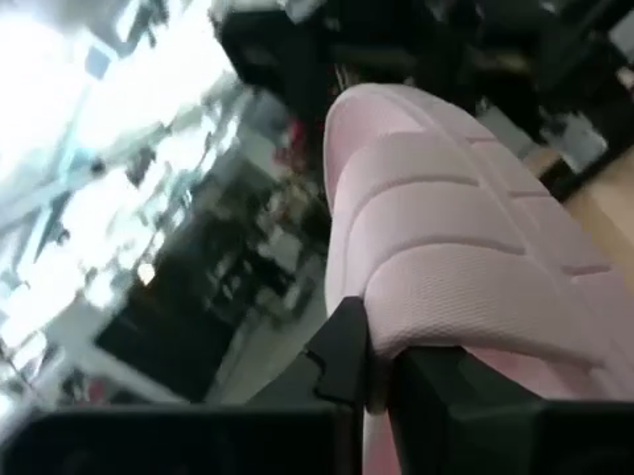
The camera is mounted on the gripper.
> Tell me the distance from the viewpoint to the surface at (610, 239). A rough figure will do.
46 centimetres
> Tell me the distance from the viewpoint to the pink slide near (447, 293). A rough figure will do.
8 centimetres
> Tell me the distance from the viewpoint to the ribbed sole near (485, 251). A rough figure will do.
9 centimetres
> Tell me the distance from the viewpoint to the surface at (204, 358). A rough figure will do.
465 centimetres
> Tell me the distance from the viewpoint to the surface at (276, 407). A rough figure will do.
4 centimetres
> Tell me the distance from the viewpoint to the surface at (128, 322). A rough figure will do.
451 centimetres
